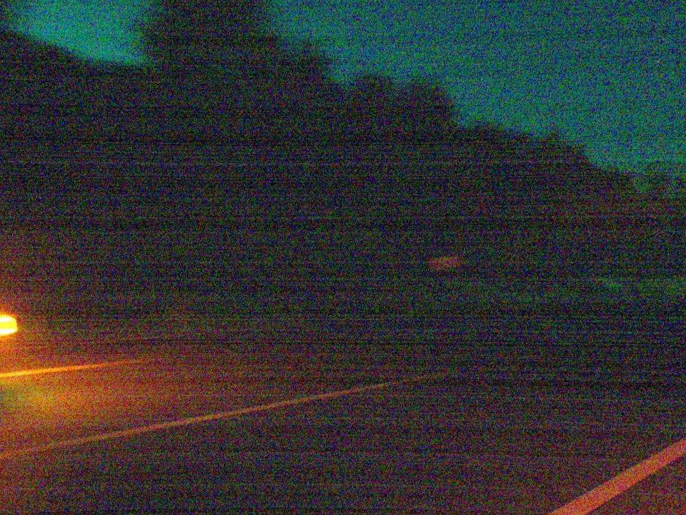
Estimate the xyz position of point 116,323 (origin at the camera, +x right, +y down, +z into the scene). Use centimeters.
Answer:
(-546, 153, 1358)

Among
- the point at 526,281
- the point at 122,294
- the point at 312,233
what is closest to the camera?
the point at 122,294

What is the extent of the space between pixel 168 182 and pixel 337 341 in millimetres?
14788

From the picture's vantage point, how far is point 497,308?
80.5 ft

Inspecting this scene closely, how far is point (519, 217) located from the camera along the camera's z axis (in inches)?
1667

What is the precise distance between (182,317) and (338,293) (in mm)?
7999

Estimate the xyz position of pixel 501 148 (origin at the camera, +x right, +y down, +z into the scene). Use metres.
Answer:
(12.68, -8.48, 49.40)

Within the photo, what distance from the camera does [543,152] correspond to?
47.8 metres

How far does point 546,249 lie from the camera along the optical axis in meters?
42.0

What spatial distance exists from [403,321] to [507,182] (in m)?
26.6

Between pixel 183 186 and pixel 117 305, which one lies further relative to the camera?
pixel 183 186

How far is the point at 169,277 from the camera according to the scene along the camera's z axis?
19.6 metres

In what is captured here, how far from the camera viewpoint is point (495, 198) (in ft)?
138

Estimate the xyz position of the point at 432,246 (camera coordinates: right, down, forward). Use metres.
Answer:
(4.92, -0.60, 33.78)

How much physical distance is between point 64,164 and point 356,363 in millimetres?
16725

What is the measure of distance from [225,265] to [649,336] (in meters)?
13.8

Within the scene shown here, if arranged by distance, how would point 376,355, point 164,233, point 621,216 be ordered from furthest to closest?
point 621,216 → point 164,233 → point 376,355

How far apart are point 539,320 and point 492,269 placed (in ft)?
53.2

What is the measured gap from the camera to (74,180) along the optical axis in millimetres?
22057

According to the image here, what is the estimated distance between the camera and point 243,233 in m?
24.6

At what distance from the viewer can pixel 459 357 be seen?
34.5 feet

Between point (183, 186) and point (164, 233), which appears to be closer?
point (164, 233)

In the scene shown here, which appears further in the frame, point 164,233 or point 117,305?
point 164,233
